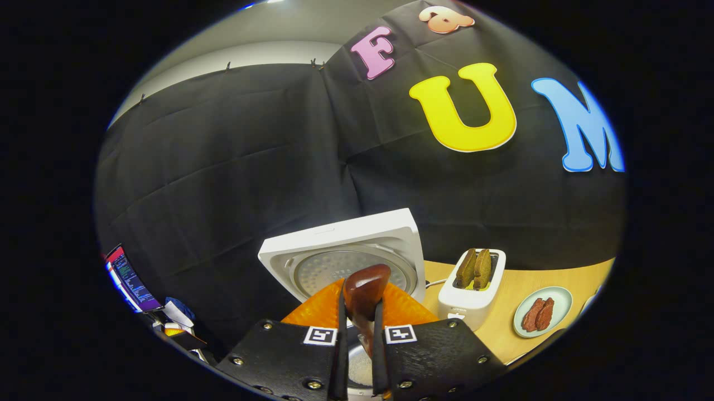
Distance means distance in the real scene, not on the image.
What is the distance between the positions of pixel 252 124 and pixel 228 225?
23.06 inches

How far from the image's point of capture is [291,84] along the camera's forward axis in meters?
0.787

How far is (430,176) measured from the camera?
589 mm

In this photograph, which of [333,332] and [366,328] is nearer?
[333,332]

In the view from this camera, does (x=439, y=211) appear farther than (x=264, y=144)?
No

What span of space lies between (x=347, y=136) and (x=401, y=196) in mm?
460

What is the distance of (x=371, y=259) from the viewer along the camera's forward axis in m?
0.206

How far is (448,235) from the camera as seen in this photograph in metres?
0.598

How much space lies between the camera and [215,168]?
0.680 meters

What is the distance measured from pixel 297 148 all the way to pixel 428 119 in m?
0.627

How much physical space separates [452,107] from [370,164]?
47.0 cm

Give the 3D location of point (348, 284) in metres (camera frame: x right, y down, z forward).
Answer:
(-0.006, 0.056, 0.100)

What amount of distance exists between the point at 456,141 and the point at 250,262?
107.8 centimetres

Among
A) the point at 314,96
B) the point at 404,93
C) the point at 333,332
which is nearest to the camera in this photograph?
the point at 333,332

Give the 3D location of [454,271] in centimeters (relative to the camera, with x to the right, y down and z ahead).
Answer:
(22.9, 18.2, 35.7)

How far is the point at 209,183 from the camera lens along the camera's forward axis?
26.63 inches

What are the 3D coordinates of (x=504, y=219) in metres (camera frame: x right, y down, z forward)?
(0.449, 0.053, 0.415)

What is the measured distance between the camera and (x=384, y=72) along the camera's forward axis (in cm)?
54.8

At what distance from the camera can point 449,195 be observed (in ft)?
1.814

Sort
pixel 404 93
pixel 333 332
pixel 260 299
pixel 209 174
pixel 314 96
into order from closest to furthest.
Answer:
pixel 333 332
pixel 404 93
pixel 209 174
pixel 260 299
pixel 314 96

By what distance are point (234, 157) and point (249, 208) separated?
0.967ft

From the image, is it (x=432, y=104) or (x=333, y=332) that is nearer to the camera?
(x=333, y=332)

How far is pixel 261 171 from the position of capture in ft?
2.398
